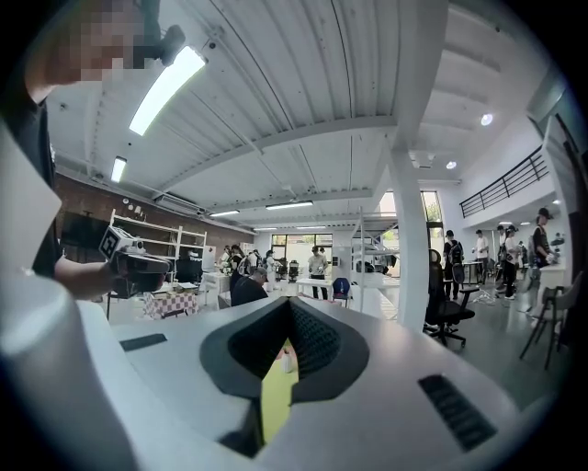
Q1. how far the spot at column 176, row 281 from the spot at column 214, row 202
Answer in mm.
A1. They're about 2907 millimetres apart.

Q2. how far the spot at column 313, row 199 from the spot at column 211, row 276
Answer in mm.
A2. They're about 3061 millimetres apart.

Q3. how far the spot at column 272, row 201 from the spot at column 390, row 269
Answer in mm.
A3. They're about 6080 millimetres apart.

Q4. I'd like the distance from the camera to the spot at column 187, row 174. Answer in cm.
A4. About 227.7 centimetres from the camera.

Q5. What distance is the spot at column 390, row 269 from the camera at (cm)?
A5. About 557.7 centimetres from the camera.

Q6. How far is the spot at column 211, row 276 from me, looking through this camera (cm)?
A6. The camera is 289.9 centimetres from the spot at column 211, row 276.

